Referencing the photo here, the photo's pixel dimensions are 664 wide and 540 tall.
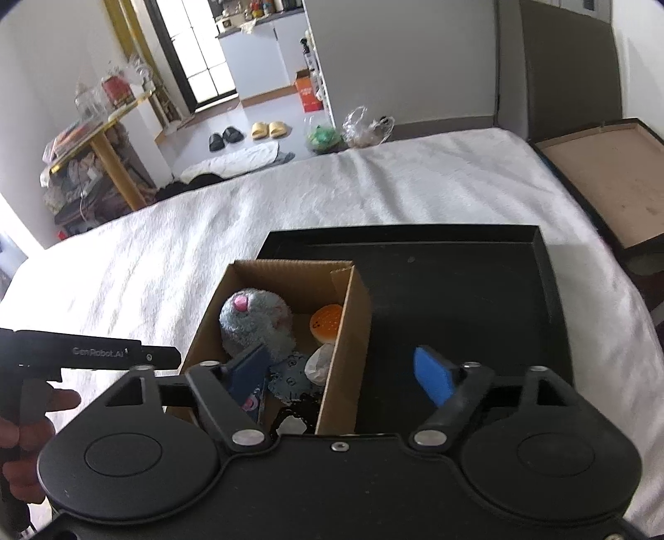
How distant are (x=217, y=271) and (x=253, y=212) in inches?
5.64

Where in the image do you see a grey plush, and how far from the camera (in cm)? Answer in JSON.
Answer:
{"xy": [257, 320], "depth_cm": 28.5}

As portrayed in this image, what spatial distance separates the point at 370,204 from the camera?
19.60 inches

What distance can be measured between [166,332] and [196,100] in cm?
307.2

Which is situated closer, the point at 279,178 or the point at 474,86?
the point at 279,178

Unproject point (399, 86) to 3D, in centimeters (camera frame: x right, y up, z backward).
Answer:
(27.9, 88.9, -125.3)

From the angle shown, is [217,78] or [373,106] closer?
[373,106]

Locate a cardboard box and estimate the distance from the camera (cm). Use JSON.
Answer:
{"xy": [353, 316], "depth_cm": 27.4}

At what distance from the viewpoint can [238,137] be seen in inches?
71.62

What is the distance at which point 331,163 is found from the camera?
599 millimetres

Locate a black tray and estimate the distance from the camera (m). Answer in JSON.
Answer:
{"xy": [477, 291], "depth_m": 0.348}

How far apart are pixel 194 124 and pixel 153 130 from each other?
393mm

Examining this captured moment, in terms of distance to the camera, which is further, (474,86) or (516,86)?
(474,86)

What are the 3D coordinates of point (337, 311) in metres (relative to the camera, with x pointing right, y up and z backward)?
(-0.003, -0.040, -0.331)

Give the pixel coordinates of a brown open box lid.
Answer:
(614, 175)

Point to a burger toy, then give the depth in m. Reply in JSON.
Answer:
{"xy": [326, 324], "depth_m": 0.320}

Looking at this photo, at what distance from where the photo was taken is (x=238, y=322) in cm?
27.6

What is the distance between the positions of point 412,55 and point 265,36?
1401 mm

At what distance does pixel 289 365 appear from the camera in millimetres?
308

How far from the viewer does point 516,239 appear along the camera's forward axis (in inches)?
14.66

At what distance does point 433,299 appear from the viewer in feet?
1.17

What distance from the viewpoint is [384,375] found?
12.31 inches

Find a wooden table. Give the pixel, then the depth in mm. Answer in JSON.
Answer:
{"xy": [104, 141], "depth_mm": 834}
